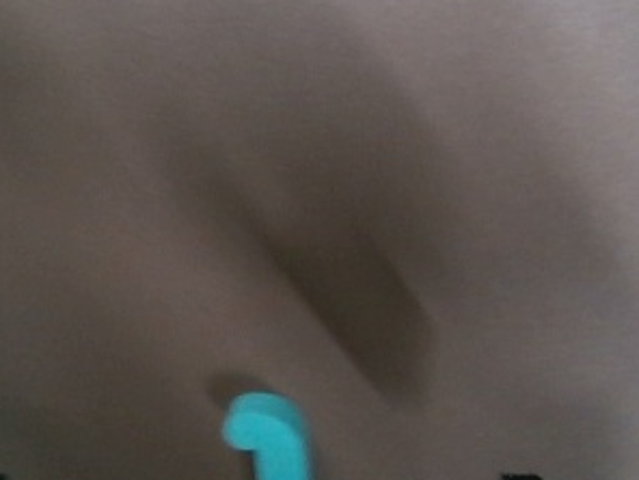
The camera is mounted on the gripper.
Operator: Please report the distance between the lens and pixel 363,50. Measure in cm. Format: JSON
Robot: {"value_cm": 15}
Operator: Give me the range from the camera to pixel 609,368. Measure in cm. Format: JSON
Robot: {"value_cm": 17}
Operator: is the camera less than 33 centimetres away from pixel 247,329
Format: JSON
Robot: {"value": true}
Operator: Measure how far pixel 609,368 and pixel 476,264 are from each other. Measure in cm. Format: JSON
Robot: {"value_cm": 4}
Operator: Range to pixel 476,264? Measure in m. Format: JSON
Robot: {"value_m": 0.17}
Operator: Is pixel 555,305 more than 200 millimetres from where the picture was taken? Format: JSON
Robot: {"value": false}
